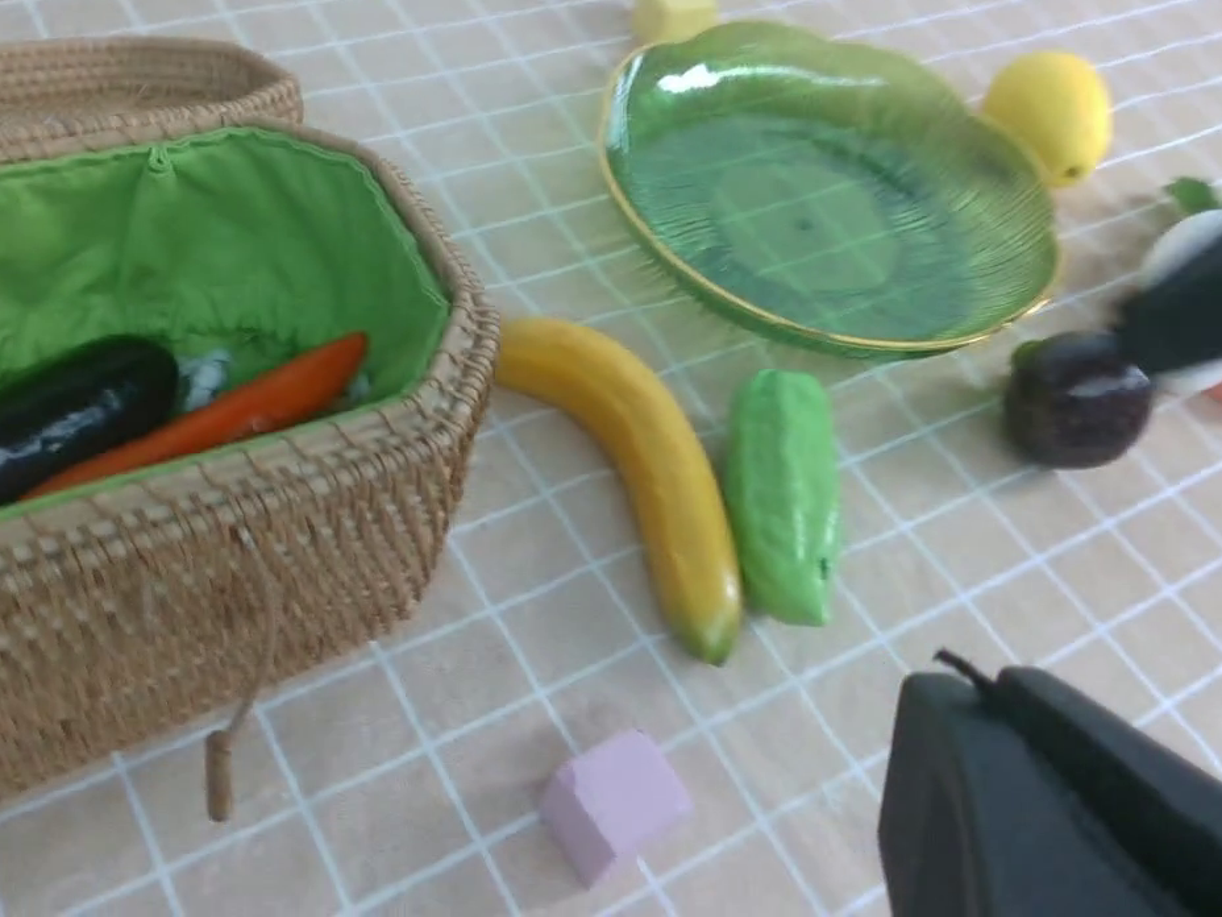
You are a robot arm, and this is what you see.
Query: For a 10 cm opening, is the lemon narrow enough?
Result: Yep.
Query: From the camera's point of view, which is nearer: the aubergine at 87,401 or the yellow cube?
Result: The aubergine.
